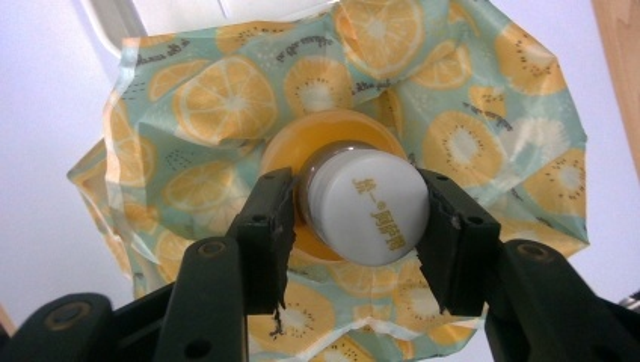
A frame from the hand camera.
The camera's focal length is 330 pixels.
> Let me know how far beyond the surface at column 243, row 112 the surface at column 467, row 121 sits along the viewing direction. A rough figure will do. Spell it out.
Forty-six millimetres.
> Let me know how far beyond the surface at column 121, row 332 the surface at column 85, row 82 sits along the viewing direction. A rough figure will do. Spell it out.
One hundred fifty-three millimetres.
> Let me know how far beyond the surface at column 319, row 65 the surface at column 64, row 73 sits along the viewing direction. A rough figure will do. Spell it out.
Thirty-four millimetres.
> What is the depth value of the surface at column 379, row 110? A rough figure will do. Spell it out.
Two hundred twenty millimetres.
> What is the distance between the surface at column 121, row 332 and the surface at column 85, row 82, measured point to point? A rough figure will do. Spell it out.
Two hundred fourteen millimetres.
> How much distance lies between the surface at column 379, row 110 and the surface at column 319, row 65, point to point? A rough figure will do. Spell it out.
Sixty millimetres.
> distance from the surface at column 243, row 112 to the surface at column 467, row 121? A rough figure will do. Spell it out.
One hundred thirty-one millimetres.
